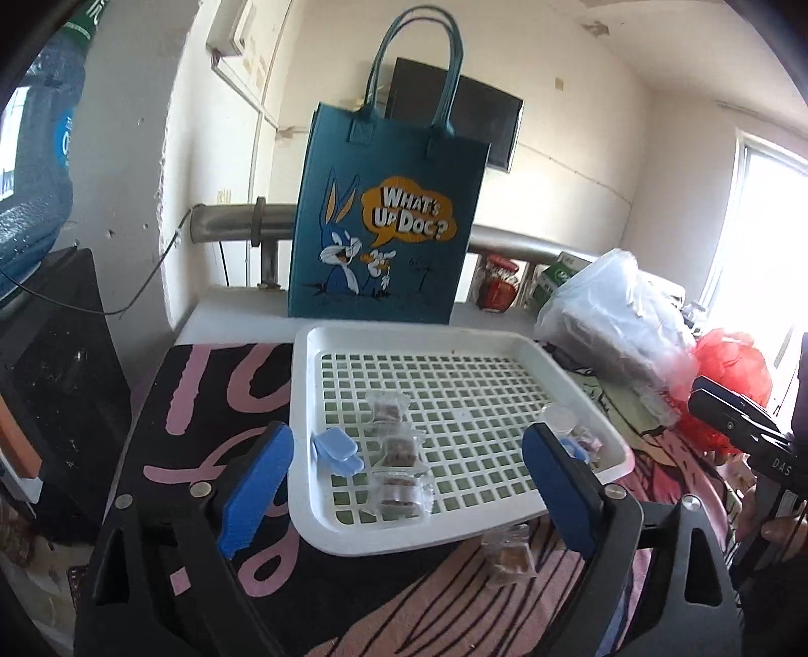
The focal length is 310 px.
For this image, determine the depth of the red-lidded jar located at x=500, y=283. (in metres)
It's roughly 0.550 metres from the lens.

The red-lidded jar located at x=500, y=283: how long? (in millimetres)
My estimate is 105 millimetres.

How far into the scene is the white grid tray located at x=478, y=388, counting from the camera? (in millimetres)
Maybe 338 millimetres.

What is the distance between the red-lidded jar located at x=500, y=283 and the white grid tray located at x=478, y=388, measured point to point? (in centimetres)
Around 28.0 centimetres, point to point.

